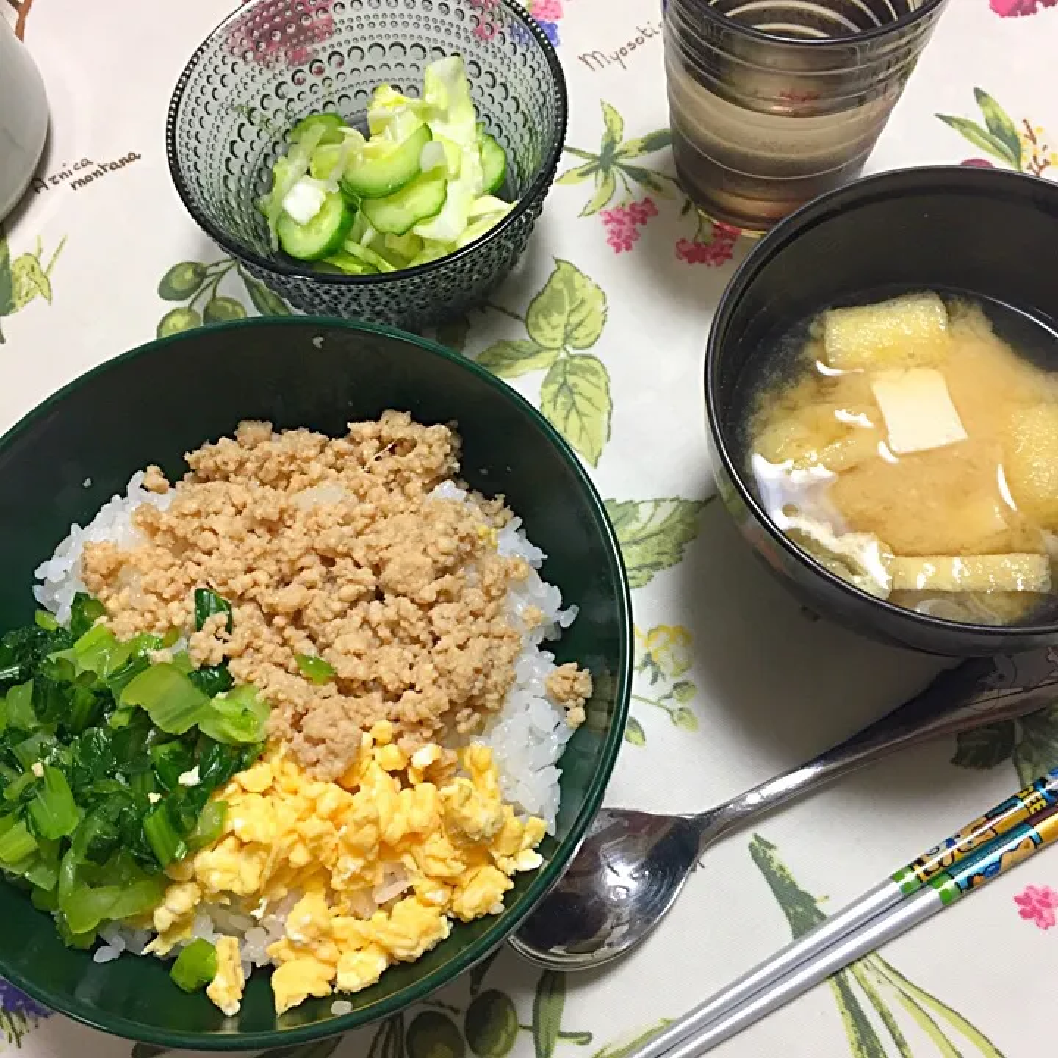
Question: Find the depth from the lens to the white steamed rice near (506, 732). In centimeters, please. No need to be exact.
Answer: 38 cm.

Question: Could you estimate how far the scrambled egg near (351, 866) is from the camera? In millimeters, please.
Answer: 353 mm.

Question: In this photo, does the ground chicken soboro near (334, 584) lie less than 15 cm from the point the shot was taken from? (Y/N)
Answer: N.

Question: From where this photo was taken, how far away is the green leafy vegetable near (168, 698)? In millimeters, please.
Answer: 362 mm.

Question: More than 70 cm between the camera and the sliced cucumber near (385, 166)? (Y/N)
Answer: N.

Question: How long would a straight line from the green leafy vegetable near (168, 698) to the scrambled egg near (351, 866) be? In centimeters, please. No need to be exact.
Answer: 6 cm.

